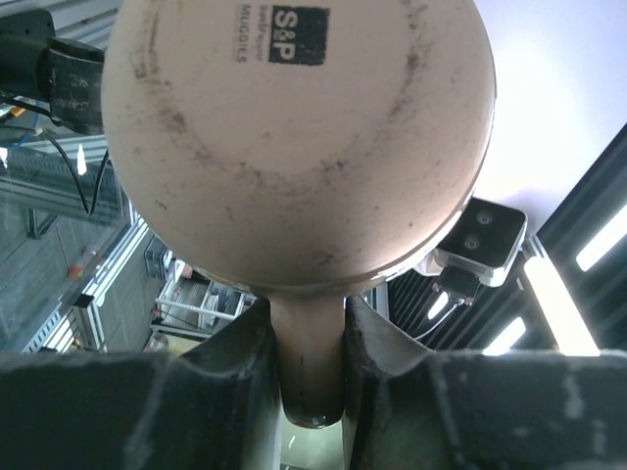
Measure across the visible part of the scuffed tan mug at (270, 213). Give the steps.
Physical size ≈ 6.7 cm
Edge pixels: (141, 213), (458, 213)
Size in the image = 458 − 141 = 317 px
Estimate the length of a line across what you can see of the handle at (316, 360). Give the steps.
Physical size ≈ 1.6 cm
Edge pixels: (278, 360), (342, 360)
Size in the image = 342 − 278 = 64 px
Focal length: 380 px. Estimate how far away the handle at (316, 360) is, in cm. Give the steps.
Distance = focal length × physical size ÷ size in the image = 380 × 1.6 ÷ 64 = 9.5 cm
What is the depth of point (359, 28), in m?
0.07
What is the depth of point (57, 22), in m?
0.50
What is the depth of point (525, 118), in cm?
69.7
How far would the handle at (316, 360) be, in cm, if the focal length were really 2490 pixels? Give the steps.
Distance = focal length × physical size ÷ size in the image = 2490 × 1.6 ÷ 64 = 62.2 cm
